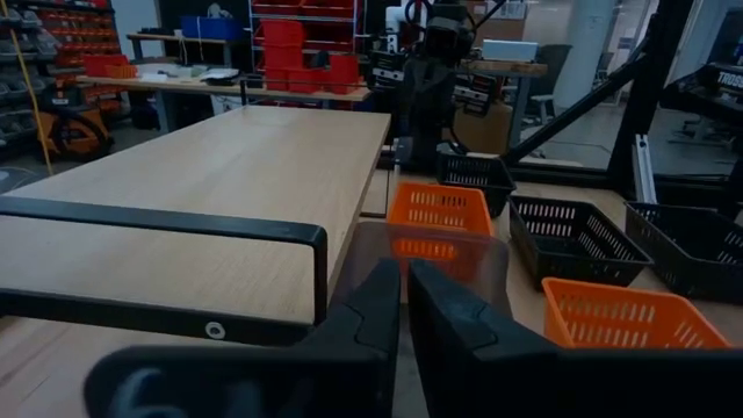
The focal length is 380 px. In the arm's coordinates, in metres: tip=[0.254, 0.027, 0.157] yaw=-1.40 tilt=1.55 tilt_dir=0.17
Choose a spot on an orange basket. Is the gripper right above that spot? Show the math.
Orange basket: at (599, 315)
Where the gripper would land: below the picture
Error right in the picture ≈ 0.193 m
Error up in the picture ≈ 0.174 m
Picture right, in the arm's axes = (cos(yaw), sin(yaw)) = (cos(-1.40), sin(-1.40)) = (0.170, -0.985)
Picture up, in the arm's axes = (-sin(yaw), cos(yaw)) = (0.985, 0.170)
Move = error right × picture right + error up × picture up = 0.193 × (0.170, -0.985) + 0.174 × (0.985, 0.170) = (0.204, -0.161) m
Goal = tip + move = (0.254, 0.027) + (0.204, -0.161) = (0.458, -0.134) m
Length of the move = √(0.204² + (-0.161)²) = 0.260 m
Lined up (within 0.02 m)? 0.260 ≥ 0.02, so no
